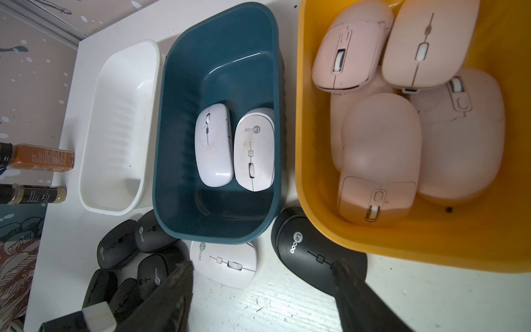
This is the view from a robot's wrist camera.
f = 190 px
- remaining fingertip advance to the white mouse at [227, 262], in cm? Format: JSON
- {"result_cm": 8.4}
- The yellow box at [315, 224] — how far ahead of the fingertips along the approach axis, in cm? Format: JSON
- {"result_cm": 4.9}
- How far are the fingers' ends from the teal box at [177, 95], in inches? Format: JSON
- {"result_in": 9.9}
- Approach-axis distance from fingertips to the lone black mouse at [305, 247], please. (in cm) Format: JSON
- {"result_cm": 6.6}
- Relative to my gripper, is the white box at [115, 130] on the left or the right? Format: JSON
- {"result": "left"}
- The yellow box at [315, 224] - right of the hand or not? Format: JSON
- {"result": true}
